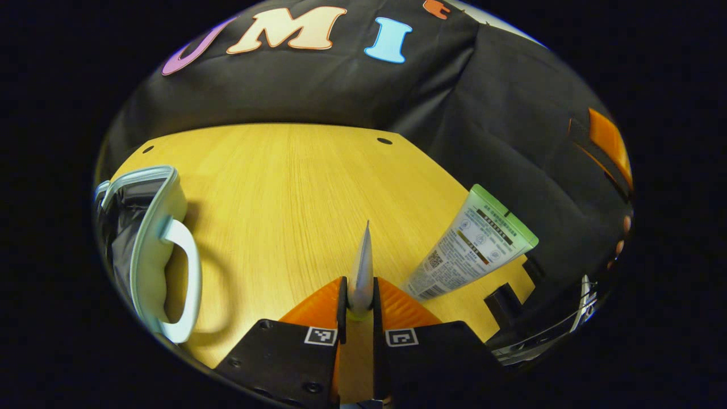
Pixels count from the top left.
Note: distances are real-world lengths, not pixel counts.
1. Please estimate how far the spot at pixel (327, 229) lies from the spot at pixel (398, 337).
0.183 m.
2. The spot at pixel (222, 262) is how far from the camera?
0.146 m.
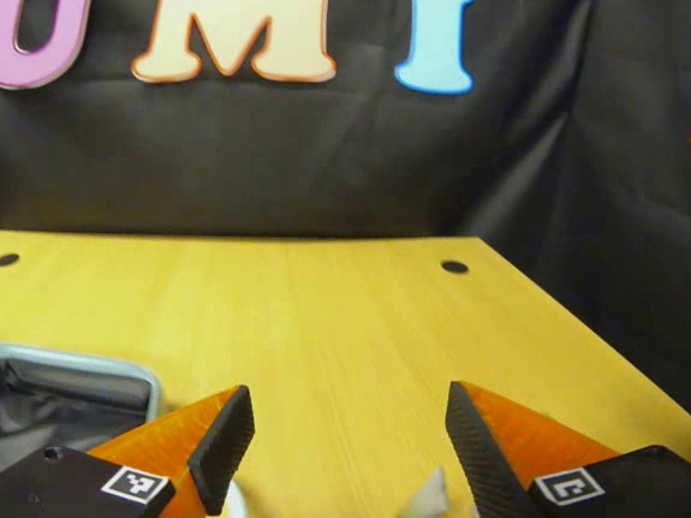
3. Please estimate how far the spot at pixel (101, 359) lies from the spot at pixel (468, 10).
0.844 m.
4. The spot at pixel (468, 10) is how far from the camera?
0.573 m.
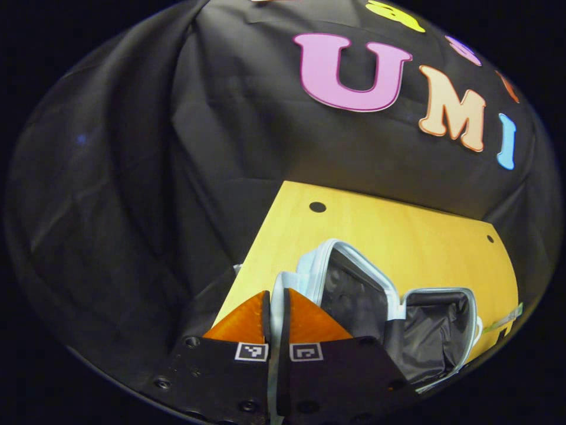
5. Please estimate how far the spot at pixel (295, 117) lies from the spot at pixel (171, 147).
0.412 m.
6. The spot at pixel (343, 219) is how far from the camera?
0.522 m.
